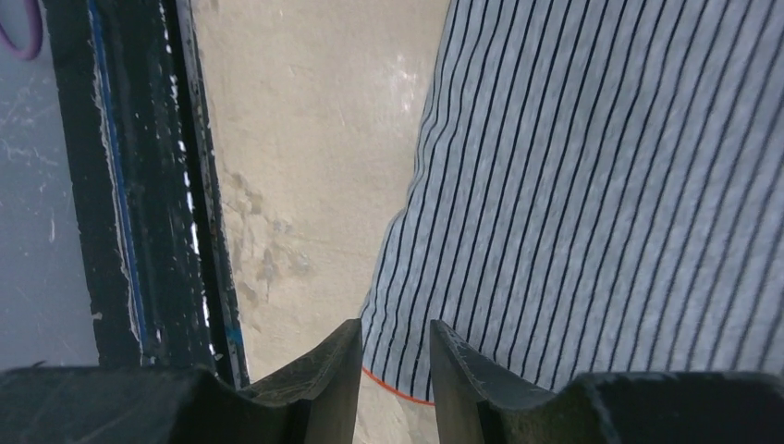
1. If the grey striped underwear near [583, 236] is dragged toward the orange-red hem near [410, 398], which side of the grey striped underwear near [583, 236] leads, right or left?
Left.
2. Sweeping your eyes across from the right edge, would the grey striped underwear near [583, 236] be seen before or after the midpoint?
Before.
